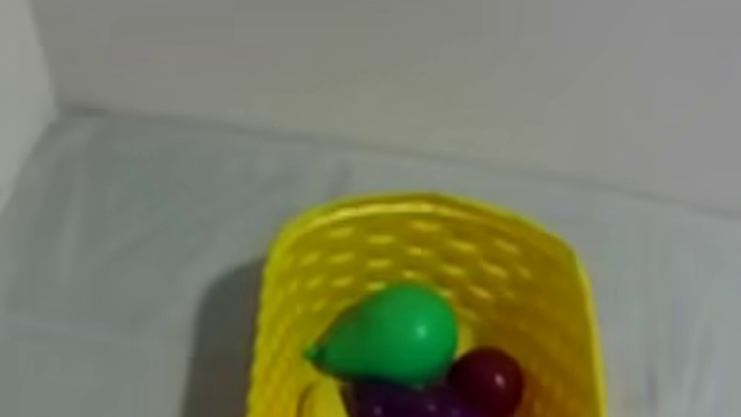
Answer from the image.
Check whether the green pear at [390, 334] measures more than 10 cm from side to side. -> Nope.
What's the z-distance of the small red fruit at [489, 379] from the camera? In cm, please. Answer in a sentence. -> The distance between the lens and the small red fruit at [489, 379] is 45.2 cm.
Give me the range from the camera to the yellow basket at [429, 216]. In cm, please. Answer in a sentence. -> The yellow basket at [429, 216] appears at a camera distance of 46.5 cm.
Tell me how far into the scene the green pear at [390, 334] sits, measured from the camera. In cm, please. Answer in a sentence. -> The camera sees the green pear at [390, 334] at a depth of 46.8 cm.
